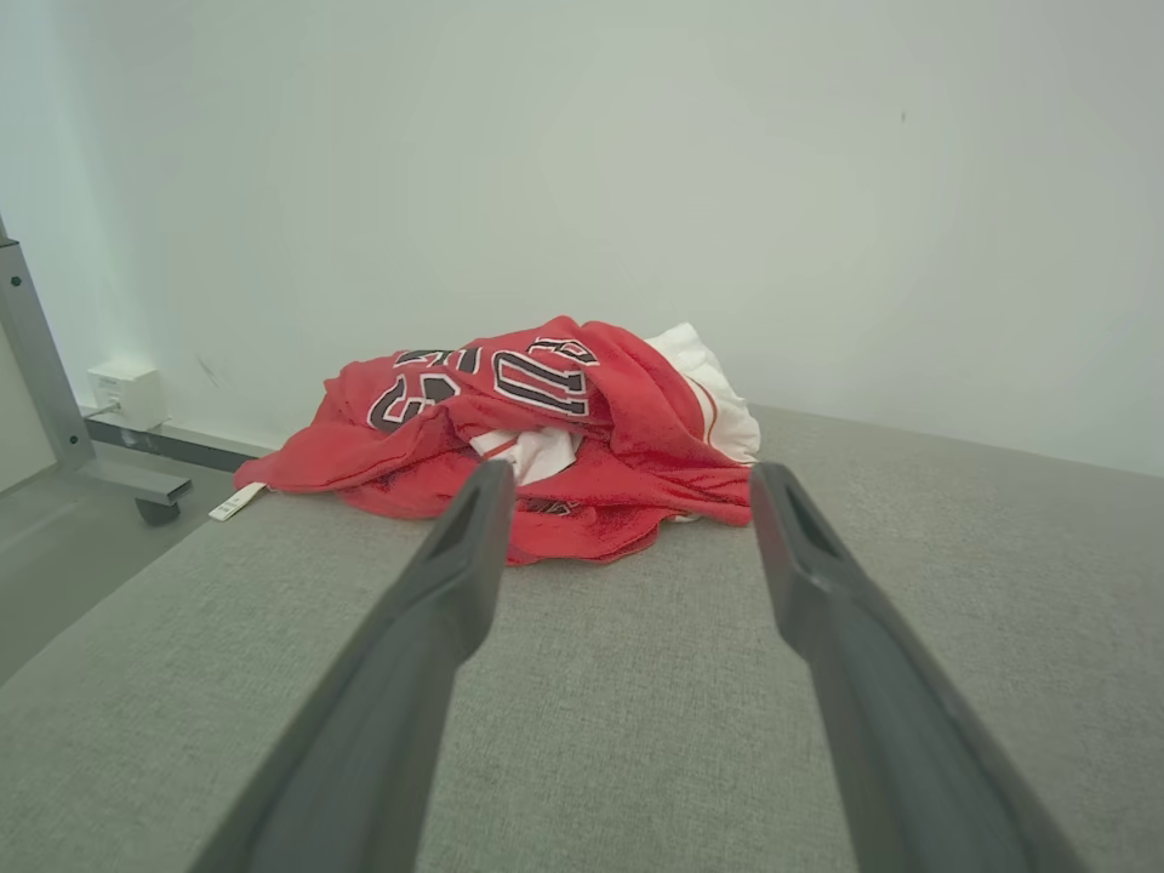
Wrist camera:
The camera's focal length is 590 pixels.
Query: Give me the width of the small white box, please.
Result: About 8.8 cm, judging by the image.
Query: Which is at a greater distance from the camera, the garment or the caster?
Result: The caster is more distant.
